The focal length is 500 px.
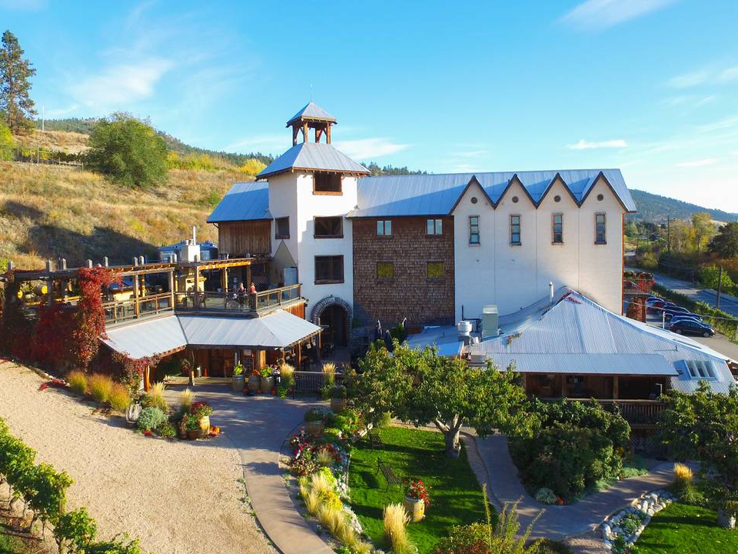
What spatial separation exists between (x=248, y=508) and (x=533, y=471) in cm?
867

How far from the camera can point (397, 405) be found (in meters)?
16.0

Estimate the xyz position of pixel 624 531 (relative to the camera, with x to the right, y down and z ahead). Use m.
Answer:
(6.93, 6.88, 13.38)

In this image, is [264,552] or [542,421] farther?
[542,421]

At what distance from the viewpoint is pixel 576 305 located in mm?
22541

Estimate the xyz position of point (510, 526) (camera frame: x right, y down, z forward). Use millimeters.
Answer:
(3058, 5397, 10737)

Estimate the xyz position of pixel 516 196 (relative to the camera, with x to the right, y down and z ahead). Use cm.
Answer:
(833, -454, 2801)

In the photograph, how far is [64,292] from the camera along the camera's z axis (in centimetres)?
2246

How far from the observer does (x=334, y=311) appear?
31.2m

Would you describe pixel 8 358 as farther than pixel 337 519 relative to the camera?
Yes

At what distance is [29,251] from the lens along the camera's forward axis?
39.8 metres

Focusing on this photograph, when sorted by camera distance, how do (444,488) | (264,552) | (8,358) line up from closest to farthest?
(264,552) → (444,488) → (8,358)

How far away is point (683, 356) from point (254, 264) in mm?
23097

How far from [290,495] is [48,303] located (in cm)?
1523

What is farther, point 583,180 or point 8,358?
point 583,180

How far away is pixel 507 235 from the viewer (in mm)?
28271

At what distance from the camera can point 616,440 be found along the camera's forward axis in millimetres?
16498

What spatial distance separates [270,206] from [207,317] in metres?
9.58

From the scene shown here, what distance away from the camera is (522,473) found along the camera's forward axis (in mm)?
16025

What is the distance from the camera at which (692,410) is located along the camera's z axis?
14669mm

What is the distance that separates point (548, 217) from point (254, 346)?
17.3 m

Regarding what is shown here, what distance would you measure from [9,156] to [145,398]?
5093 centimetres

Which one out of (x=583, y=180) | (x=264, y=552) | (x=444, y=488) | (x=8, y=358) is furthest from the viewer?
(x=583, y=180)
